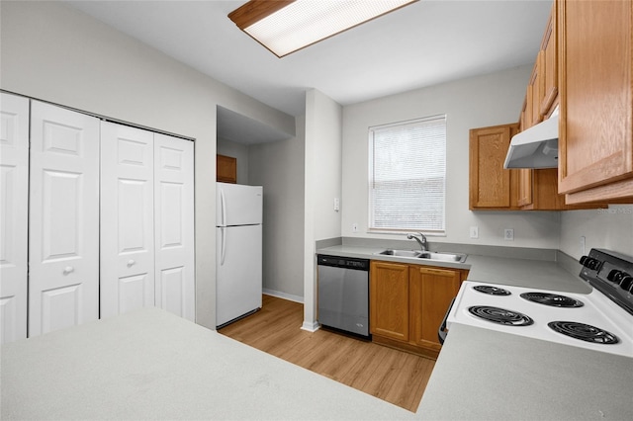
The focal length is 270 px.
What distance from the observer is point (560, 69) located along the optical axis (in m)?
0.94

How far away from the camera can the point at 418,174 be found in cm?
312

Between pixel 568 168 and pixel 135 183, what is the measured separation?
2.61 m

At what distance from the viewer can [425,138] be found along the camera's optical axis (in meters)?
3.08

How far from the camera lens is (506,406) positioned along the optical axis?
0.58 m

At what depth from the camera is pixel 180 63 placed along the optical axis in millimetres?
2510

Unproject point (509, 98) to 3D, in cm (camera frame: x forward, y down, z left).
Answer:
(262, -108, -186)

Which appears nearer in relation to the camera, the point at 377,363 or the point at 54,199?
the point at 54,199

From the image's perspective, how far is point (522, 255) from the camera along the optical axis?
99.3 inches

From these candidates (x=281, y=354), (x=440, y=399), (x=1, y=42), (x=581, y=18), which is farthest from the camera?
(x=281, y=354)

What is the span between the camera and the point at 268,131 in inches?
150

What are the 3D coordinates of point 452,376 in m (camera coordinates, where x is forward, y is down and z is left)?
(0.69, 0.42, -0.35)

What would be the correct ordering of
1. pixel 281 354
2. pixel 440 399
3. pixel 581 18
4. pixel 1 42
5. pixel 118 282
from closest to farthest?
pixel 440 399, pixel 581 18, pixel 1 42, pixel 118 282, pixel 281 354

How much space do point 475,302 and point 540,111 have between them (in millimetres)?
1065

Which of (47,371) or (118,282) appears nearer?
(47,371)

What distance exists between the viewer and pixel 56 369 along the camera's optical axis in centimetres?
66

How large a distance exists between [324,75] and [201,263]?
7.46 feet

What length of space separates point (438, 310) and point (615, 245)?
1.31 meters

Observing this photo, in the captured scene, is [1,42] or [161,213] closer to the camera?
[1,42]

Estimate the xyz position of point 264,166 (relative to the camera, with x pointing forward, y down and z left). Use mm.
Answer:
(4410, -715, 844)

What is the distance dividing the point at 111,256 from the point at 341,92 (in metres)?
2.76

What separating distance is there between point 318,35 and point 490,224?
7.67ft

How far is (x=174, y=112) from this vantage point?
245 centimetres
